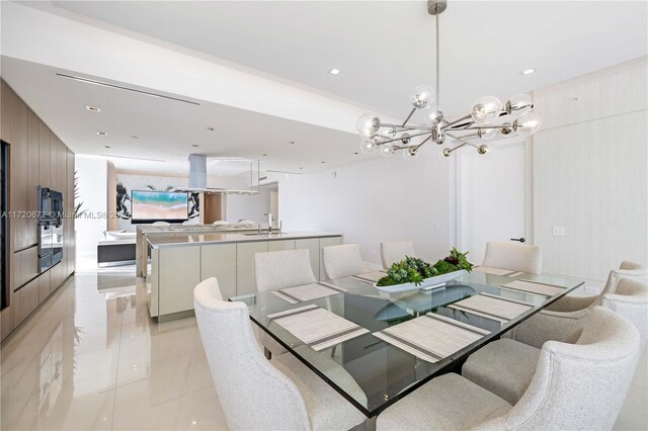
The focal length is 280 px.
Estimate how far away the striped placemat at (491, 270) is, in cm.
264.5
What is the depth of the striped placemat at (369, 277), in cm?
238.5
